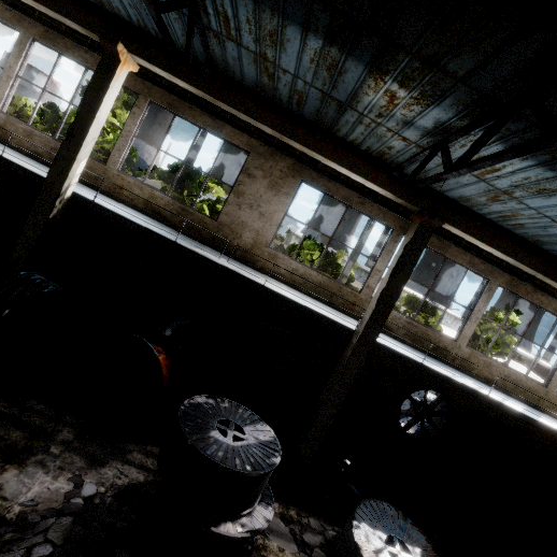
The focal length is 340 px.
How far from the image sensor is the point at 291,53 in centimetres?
818

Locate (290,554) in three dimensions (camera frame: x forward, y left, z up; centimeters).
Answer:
(696, -24, -536)

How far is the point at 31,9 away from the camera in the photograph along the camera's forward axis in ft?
35.2

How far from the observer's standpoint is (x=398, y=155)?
10776mm

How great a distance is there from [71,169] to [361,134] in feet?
27.1

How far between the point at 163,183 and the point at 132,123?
17651 mm

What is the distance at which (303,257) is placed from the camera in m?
26.7

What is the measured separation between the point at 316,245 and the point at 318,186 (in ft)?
50.7

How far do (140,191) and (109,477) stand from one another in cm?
849

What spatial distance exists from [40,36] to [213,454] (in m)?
13.6

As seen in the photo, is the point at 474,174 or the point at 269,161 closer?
the point at 474,174

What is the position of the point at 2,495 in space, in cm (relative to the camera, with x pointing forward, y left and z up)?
(548, 420, -327)

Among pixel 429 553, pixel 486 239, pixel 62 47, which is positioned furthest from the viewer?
pixel 62 47

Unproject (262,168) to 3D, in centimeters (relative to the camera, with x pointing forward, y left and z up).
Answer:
(1169, 54, 384)

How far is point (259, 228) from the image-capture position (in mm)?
11952

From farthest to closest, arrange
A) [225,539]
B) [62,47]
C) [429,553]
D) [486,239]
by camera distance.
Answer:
[62,47]
[486,239]
[429,553]
[225,539]

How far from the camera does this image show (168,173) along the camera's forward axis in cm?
2527

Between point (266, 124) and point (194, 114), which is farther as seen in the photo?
point (194, 114)

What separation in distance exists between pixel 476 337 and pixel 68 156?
3341 cm

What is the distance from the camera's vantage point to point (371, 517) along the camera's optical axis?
727 centimetres

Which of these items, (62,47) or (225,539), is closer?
(225,539)

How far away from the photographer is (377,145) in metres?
10.8

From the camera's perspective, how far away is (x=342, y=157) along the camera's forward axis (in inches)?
345
